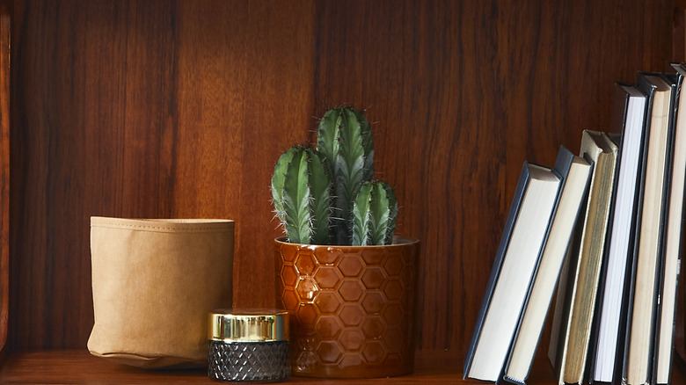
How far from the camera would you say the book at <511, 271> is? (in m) 1.002
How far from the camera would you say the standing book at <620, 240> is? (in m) 1.005
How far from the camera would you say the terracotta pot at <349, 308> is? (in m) 1.022
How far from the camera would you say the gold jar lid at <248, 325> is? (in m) 0.999
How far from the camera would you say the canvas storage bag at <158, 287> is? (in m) 1.035
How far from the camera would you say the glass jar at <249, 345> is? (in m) 1.002
